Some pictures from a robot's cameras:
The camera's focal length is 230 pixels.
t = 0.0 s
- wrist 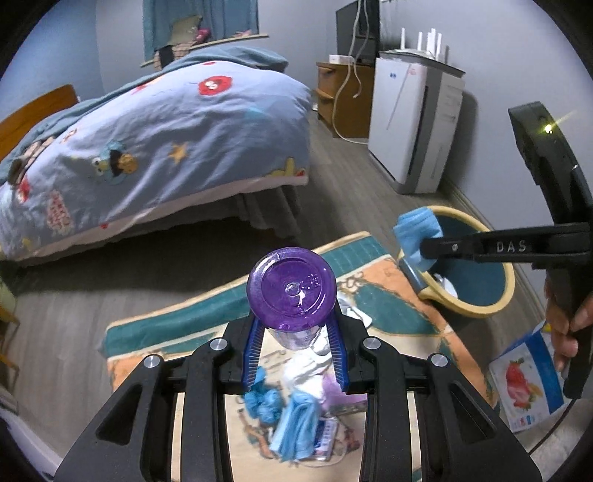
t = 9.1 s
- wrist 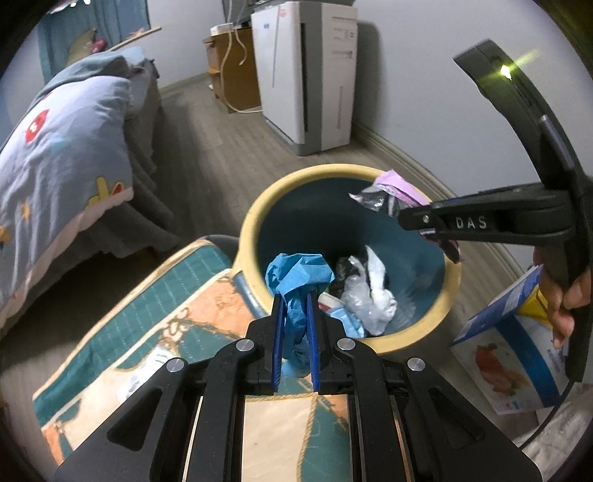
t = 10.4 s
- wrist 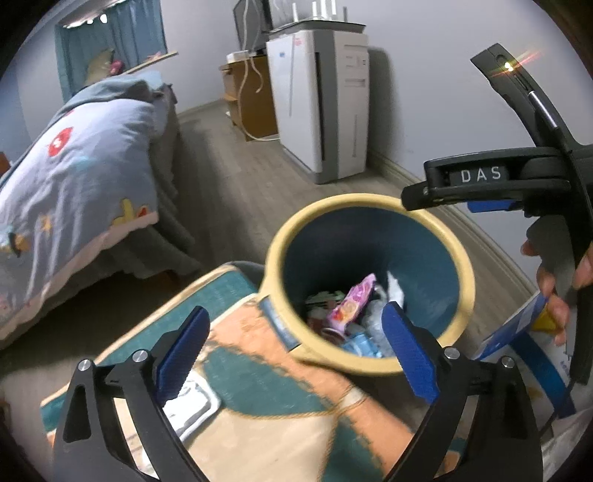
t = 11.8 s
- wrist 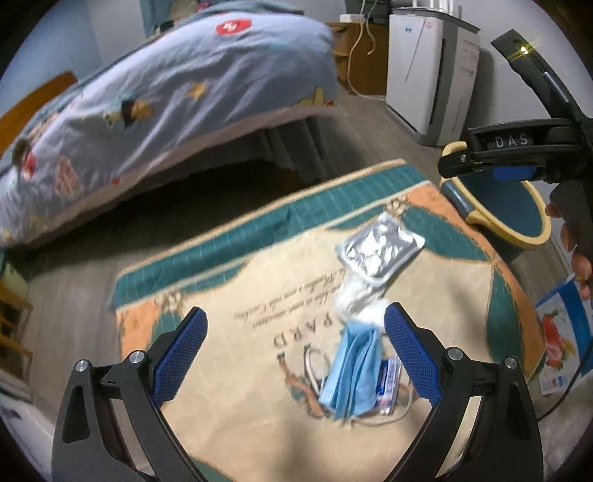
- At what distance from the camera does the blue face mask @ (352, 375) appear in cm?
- 15.9 centimeters
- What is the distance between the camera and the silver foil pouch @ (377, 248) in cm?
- 24.4 centimeters
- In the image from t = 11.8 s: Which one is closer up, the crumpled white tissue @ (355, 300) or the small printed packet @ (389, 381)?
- The small printed packet
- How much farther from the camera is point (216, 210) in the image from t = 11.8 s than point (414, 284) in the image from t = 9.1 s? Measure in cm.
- 33.6 centimeters
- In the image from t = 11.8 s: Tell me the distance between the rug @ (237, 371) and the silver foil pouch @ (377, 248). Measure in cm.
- 19.8 centimeters
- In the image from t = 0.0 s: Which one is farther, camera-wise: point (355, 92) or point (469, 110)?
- Point (355, 92)
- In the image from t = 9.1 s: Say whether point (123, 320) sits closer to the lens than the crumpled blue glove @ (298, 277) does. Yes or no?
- No
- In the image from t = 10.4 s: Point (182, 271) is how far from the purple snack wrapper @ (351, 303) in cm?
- 42.6 centimeters
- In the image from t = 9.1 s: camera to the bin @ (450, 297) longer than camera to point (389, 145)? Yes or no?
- No
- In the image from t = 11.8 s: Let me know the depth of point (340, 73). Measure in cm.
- 118.7 centimeters
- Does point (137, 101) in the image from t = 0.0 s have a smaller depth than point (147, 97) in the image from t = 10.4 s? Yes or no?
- Yes
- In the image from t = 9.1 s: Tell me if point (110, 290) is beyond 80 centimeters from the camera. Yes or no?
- No
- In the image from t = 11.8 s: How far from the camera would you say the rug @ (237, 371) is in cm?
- 19.7 centimeters
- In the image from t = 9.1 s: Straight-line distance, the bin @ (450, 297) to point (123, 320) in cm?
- 37.9 centimeters
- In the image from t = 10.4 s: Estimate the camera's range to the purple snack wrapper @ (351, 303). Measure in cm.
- 36.0 centimeters
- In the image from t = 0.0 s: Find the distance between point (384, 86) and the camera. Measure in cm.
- 77.1 centimeters
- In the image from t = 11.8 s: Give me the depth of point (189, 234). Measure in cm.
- 61.2 centimeters
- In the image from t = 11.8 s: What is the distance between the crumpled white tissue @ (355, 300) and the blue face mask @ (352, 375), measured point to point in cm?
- 7.6 centimeters
